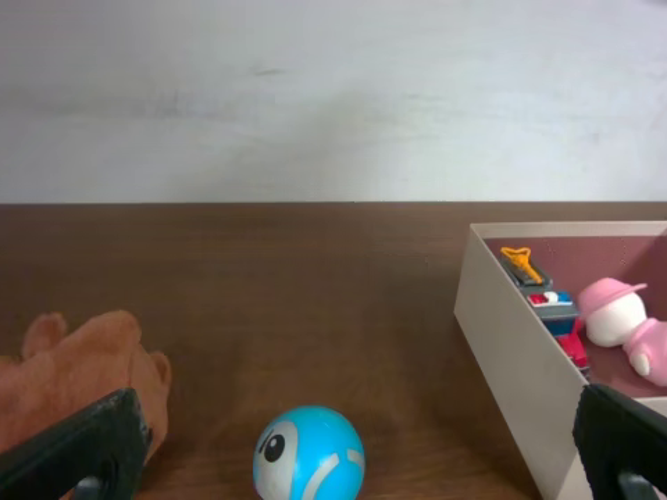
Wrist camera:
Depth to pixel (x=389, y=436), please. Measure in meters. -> 0.294
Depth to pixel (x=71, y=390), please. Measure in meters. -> 0.229
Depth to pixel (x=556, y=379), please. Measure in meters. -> 0.238
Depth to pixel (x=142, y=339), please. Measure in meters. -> 0.374
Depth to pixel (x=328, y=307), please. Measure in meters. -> 0.414
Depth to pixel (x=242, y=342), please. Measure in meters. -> 0.374
